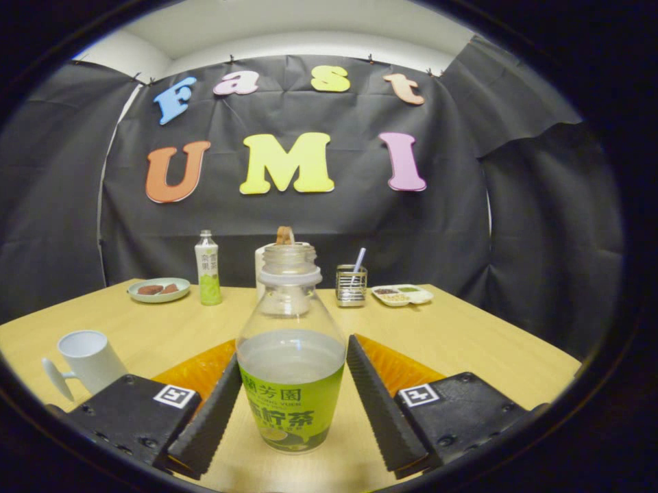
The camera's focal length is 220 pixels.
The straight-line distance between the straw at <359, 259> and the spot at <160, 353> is 536 mm.
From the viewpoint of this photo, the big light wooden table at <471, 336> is 311 mm away.
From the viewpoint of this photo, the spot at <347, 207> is 740 mm away.
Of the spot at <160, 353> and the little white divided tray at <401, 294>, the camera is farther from the little white divided tray at <401, 294>.
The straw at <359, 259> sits 613 mm from the camera.
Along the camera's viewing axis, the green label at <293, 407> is 92 mm out.
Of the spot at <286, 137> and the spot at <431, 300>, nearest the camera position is the spot at <431, 300>.
